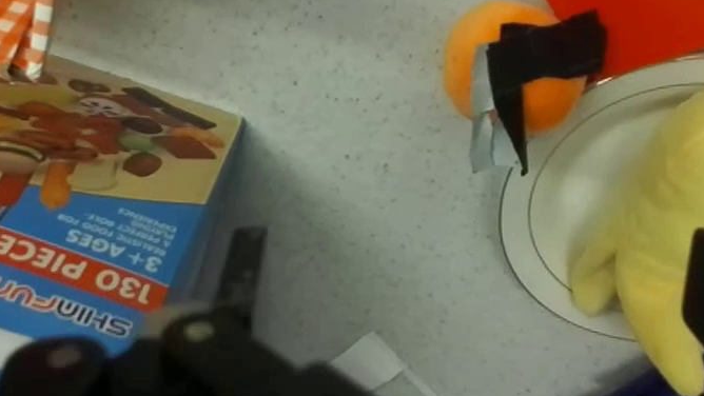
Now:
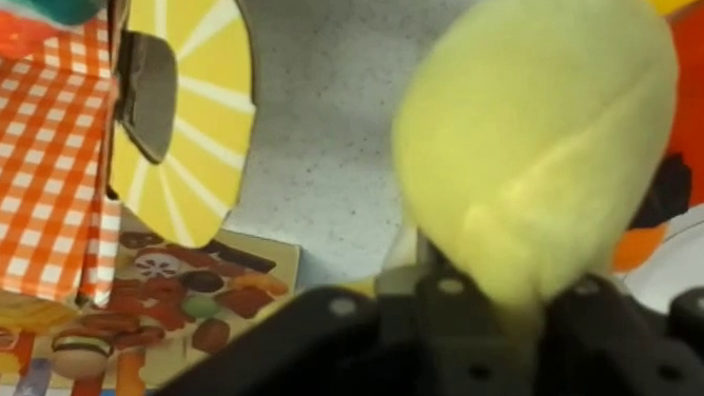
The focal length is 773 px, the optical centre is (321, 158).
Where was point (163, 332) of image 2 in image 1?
[97, 153]
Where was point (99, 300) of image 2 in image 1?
[31, 73]
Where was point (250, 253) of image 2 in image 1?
[192, 113]
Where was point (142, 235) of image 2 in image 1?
[91, 83]
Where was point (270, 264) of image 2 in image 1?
[210, 124]
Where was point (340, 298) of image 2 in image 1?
on the gripper
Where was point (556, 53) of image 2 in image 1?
out of view
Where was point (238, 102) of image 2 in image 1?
out of view
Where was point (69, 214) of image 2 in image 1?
[14, 4]
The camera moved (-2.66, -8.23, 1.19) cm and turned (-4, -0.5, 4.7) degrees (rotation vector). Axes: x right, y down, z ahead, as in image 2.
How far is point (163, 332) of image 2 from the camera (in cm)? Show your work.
Match in image 1: (97, 153)
Lens distortion: small
With the camera's turn undone = (97, 153) rotated by (4, 0.5, -4.7) degrees = (102, 117)
Parallax in y = 117 − 332 = -215 px
Pixels from centre = 117 − 158 = -41 px
Depth = (focal length × move down − pixels from centre × move ahead) ÷ parallax = (773 × (-8.23) − (-41) × 1.19) ÷ (-215) = (-6361.79 − (-48.79)) ÷ (-215) = -6313 ÷ (-215) = 29.4 cm
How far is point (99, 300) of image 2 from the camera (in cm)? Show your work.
Match in image 1: (31, 73)
Lens distortion: small
With the camera's turn undone = (31, 73) rotated by (4, 0.5, -4.7) degrees = (28, 42)
Parallax in y = 42 − 300 = -258 px
Pixels from centre = 42 − 158 = -116 px
Depth = (focal length × move down − pixels from centre × move ahead) ÷ parallax = (773 × (-8.23) − (-116) × 1.19) ÷ (-258) = (-6361.79 − (-138.04)) ÷ (-258) = -6223.75 ÷ (-258) = 24.1 cm
